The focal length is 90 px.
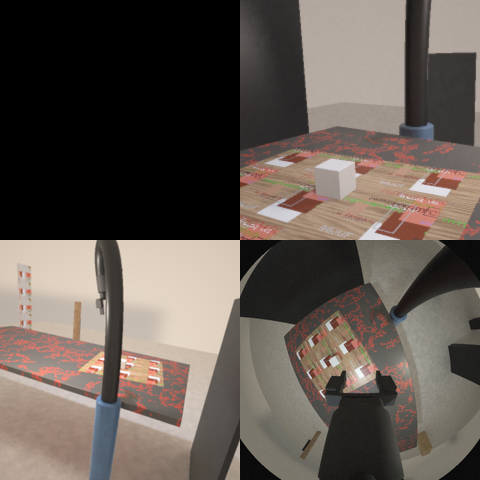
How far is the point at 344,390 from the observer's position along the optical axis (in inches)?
19.69

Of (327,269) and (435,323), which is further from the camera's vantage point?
(435,323)

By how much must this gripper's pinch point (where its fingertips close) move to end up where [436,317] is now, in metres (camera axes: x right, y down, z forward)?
(1.144, -0.671, 0.721)

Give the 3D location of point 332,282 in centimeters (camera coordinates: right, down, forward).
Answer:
(-18.4, -52.3, 42.2)

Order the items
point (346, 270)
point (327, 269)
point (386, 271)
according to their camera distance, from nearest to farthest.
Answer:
point (327, 269) < point (346, 270) < point (386, 271)

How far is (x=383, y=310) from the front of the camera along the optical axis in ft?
1.315

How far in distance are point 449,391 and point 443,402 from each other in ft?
0.801

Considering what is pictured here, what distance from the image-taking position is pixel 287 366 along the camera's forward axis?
1.366 m

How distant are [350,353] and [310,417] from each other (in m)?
2.040

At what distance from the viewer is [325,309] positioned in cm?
43.9

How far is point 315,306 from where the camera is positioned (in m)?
0.612

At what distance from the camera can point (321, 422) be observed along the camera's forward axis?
1.477m

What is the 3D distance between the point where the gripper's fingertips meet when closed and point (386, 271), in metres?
1.648

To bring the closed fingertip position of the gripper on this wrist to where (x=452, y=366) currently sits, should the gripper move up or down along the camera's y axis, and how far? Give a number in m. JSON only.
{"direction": "down", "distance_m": 0.074}

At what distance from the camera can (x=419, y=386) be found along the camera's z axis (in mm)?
1088

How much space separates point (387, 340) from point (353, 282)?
0.528 meters

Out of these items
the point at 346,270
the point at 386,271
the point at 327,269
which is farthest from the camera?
the point at 386,271

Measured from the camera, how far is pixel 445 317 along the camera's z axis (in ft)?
2.775

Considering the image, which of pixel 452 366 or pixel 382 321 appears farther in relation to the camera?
pixel 452 366

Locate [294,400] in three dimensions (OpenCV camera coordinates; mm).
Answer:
(-1482, 908, 1497)

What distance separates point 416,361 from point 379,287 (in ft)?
3.806

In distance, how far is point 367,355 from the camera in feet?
1.474

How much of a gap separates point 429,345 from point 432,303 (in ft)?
2.329

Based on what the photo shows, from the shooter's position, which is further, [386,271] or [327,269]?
[386,271]

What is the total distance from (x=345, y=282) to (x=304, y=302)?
0.336 m

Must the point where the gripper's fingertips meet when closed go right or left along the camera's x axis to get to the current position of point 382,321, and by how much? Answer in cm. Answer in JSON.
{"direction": "right", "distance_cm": 11.0}

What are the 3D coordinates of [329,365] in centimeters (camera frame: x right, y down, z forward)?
(-17.2, 3.3, 48.7)
